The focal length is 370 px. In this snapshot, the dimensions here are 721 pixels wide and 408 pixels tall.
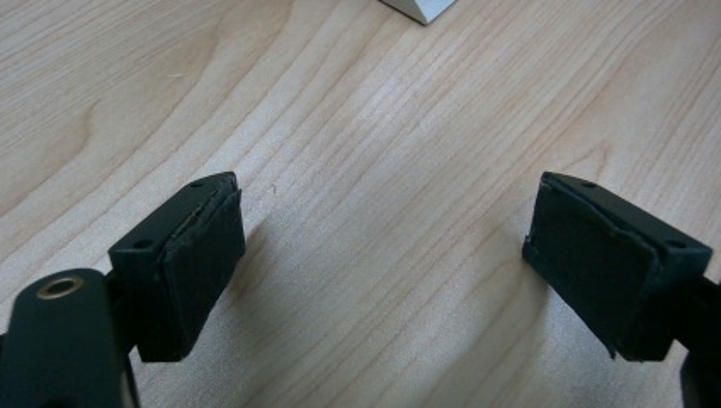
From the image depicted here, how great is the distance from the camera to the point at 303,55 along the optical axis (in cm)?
13.0

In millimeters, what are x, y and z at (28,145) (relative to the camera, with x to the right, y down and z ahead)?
(-104, -19, 115)

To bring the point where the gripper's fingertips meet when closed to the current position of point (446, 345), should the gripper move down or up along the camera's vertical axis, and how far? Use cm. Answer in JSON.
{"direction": "down", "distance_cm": 3.3}

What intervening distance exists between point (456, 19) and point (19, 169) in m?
0.15

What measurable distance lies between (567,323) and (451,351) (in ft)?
0.10

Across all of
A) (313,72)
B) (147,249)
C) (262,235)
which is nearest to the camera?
(147,249)

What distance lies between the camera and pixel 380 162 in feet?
0.37

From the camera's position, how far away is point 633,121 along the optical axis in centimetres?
11.9

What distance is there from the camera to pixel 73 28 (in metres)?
0.14

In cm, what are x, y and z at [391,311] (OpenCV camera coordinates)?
(0.8, 2.8, 9.5)

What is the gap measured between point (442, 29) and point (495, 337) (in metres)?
0.11

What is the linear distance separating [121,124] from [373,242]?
90mm

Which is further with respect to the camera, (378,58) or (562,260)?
(378,58)

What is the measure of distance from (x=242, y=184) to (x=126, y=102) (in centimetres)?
5.2

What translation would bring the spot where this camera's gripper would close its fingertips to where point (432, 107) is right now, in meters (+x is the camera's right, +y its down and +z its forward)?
(0.014, -0.034, 0.010)

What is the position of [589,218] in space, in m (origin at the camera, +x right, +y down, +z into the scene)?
(0.046, 0.003, 0.074)

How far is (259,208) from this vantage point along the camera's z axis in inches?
4.19

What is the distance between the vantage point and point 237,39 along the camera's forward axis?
13.3 cm

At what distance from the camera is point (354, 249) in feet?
0.33

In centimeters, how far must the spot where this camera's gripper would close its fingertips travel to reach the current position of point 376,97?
3.9

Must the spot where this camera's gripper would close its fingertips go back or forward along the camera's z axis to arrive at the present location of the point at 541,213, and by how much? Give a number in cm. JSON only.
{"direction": "back", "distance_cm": 2.4}

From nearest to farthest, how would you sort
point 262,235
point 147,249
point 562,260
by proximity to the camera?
point 147,249 < point 562,260 < point 262,235

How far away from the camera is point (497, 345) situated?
0.300ft

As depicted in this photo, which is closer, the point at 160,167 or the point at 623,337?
the point at 623,337

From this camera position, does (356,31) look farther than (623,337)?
Yes

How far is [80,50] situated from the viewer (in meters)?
0.13
